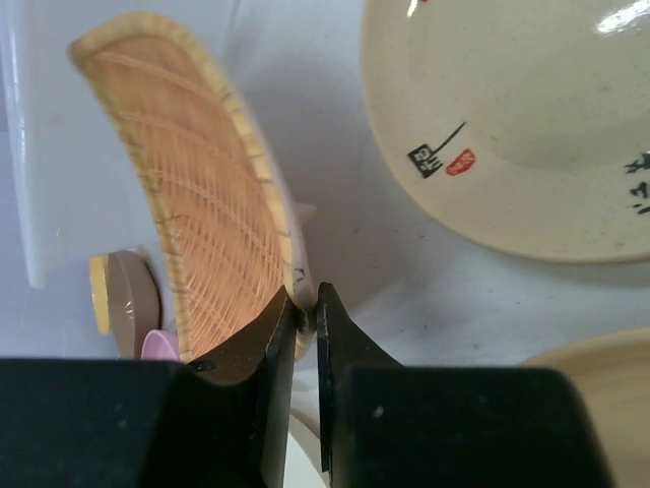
> Any wicker plate in view?
Yes
